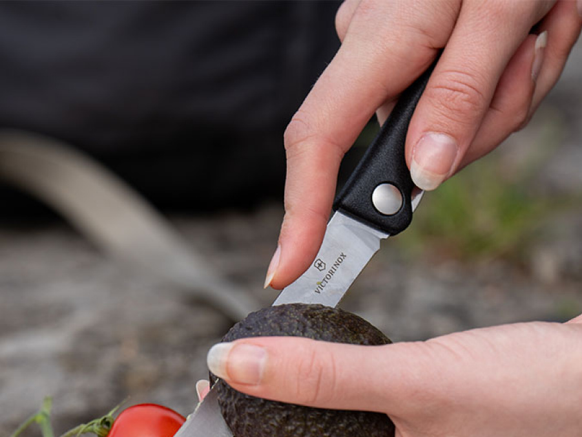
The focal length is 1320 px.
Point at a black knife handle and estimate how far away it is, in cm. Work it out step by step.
Location: (385, 167)
Edge pixels: (366, 222), (438, 52)
Size in the image = sqrt((438 - 366)**2 + (222 - 52)**2) = 185 px
True size ~ 6.6 cm
Depth = focal length * true size / size in the image = 1320 * 6.6 / 185 = 47.1 cm
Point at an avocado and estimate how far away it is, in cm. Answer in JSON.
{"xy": [309, 431], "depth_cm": 39.5}
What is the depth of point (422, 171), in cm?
47.0
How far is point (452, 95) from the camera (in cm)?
48.1
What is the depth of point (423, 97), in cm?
48.6
